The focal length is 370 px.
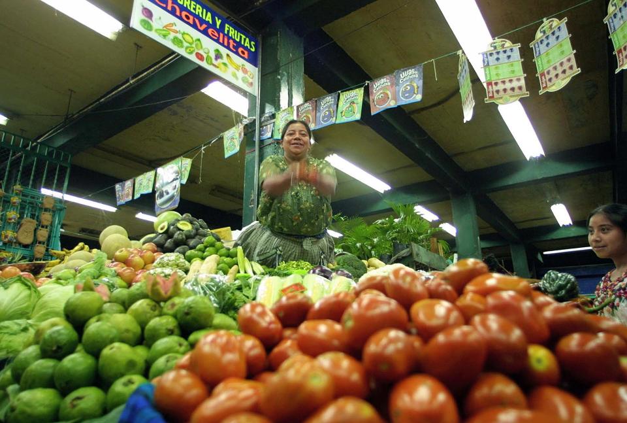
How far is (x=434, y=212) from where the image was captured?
48.6 feet

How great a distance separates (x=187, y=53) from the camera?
4203 mm

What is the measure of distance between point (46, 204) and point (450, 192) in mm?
10257

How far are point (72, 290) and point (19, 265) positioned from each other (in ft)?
8.80

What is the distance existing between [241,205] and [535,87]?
1030 cm

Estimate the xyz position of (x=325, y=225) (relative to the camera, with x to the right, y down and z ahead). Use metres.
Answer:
(0.13, 0.15, 3.87)

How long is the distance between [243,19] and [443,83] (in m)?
3.90

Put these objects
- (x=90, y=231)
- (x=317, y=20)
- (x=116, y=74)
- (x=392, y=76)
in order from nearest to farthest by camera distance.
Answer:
(x=392, y=76) → (x=317, y=20) → (x=116, y=74) → (x=90, y=231)

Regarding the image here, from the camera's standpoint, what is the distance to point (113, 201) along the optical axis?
1205 centimetres

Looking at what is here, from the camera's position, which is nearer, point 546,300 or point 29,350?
point 546,300

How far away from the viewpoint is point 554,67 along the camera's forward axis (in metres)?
3.51

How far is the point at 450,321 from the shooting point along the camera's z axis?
0.92 metres

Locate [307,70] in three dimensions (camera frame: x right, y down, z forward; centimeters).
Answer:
(-10, -250, 663)

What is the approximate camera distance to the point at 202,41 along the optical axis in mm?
4445

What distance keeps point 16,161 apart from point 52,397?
10.6 metres

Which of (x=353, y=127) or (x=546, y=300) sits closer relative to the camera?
(x=546, y=300)

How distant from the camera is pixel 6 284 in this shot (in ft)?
8.37

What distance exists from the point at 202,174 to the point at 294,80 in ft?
21.8

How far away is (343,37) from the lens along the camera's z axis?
6324mm

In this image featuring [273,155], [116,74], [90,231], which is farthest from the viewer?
[90,231]

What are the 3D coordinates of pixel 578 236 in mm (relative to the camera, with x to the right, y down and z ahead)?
(11424, 1068, 16094)

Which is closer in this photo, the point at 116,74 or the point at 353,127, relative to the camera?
the point at 116,74

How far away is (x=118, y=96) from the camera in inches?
295
